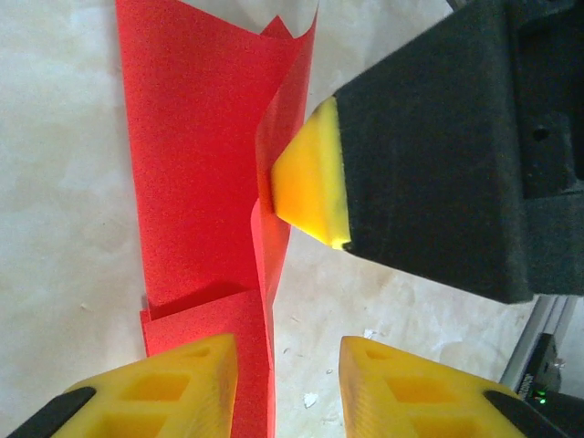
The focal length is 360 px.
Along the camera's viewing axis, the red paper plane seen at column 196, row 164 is 125 mm out.
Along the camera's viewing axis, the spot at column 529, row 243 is 67 mm out.
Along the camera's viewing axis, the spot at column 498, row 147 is 63 mm out.
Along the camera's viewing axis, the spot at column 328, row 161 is 81 mm out.
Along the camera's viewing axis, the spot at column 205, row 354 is 80 mm out.
